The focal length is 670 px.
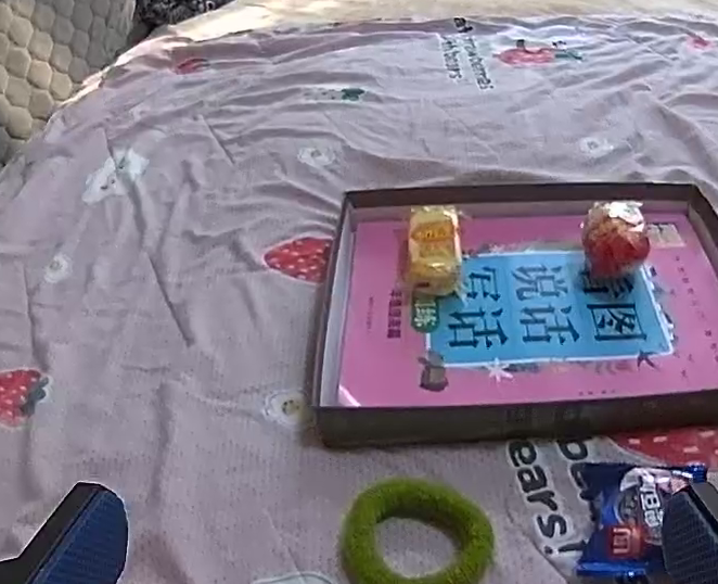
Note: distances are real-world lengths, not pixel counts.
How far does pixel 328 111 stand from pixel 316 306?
11.94 inches

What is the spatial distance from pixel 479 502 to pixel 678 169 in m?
0.39

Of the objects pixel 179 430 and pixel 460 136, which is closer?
pixel 179 430

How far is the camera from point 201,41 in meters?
0.95

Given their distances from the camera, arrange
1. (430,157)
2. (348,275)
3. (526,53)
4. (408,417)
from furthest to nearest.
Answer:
(526,53) → (430,157) → (348,275) → (408,417)

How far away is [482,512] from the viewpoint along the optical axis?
13.22 inches

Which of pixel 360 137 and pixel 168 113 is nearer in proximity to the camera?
pixel 360 137

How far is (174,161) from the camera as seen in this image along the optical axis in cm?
68.3

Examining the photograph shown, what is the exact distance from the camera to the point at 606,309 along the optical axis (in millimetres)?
462

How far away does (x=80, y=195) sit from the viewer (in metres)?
0.65

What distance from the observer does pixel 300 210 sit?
1.942ft

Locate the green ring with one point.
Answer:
[418,546]

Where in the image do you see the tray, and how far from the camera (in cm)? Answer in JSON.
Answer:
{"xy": [548, 419], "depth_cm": 38.1}

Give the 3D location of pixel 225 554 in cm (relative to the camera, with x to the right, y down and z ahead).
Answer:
(-7.5, 14.2, 34.2)

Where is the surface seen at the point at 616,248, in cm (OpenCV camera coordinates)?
(18.2, -3.1, 44.9)

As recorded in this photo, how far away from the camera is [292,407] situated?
430 mm

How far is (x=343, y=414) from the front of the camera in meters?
0.39

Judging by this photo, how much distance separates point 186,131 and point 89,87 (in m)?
0.28

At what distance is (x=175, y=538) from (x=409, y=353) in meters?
0.20
